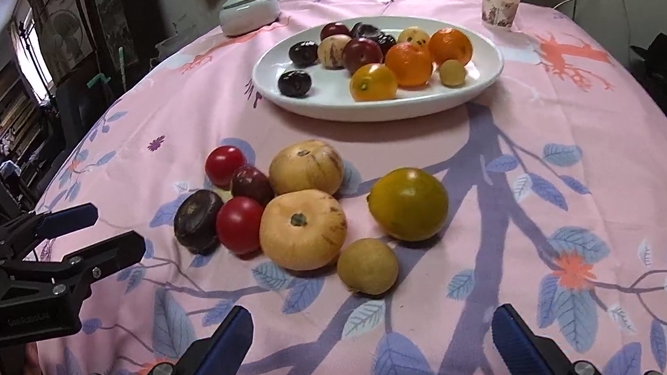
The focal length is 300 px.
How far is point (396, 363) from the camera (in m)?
0.124
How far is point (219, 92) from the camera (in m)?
0.305
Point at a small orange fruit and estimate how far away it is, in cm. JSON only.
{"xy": [408, 60], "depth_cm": 22.8}
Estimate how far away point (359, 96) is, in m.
0.209
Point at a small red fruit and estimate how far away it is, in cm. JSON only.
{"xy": [225, 159], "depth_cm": 18.8}
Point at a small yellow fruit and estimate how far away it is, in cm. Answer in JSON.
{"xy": [368, 266], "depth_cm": 13.2}
